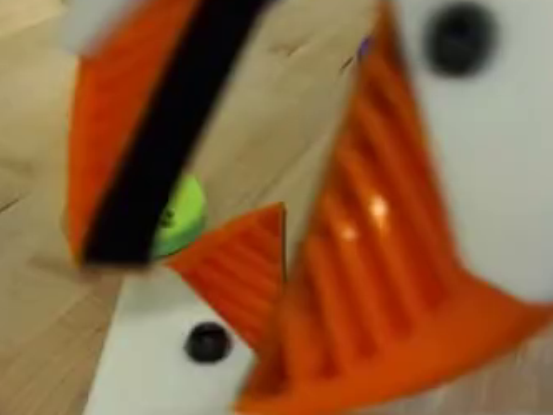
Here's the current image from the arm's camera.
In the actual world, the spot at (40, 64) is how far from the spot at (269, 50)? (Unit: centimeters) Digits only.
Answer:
23.8
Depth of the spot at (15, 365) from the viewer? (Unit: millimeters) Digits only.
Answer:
312
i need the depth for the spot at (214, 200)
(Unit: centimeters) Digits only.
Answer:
44.5
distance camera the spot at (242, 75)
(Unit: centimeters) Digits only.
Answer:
60.8
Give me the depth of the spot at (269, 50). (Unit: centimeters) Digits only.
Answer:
66.6
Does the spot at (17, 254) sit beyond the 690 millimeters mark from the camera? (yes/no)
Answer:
No
